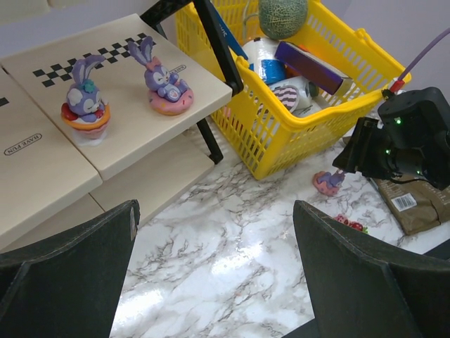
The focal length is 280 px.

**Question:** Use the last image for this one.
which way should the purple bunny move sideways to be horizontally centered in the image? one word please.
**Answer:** right

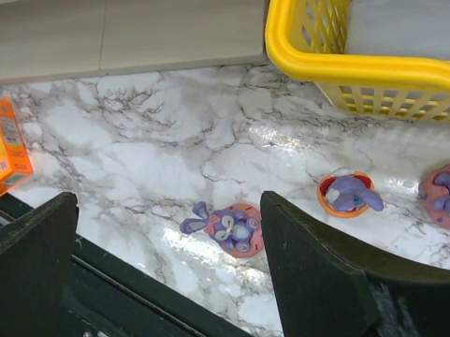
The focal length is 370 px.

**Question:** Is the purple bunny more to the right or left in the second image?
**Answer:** right

